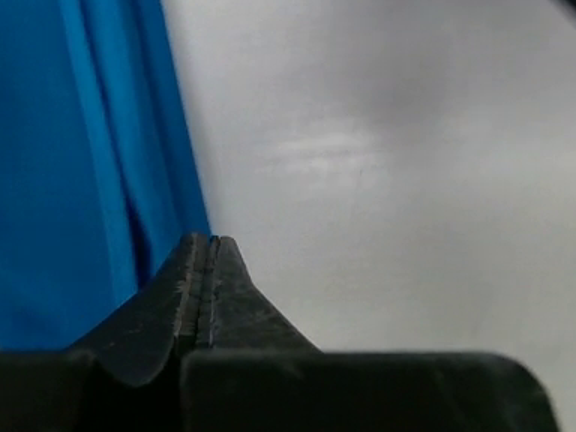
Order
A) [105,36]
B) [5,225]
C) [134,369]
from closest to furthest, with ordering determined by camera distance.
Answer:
[134,369], [105,36], [5,225]

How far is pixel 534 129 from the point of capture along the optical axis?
23.4 centimetres

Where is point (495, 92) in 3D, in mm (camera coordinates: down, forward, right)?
(-47, 225, 77)

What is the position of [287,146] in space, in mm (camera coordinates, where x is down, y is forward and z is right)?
(-26, 216, -1)

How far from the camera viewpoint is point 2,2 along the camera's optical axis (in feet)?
0.558

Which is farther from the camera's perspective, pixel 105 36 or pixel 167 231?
pixel 167 231

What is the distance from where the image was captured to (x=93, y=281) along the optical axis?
0.685ft

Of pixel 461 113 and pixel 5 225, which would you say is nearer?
pixel 5 225

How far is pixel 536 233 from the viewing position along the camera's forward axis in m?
0.252

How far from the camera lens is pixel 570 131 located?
237 mm

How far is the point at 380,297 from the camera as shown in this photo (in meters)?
0.248

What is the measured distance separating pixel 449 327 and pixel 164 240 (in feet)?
0.428

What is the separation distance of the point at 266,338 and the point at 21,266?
0.155m

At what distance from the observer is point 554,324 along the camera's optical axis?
0.271 m

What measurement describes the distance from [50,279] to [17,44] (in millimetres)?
84

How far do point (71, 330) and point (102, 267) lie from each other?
0.030 meters

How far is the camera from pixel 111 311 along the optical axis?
21.3 cm
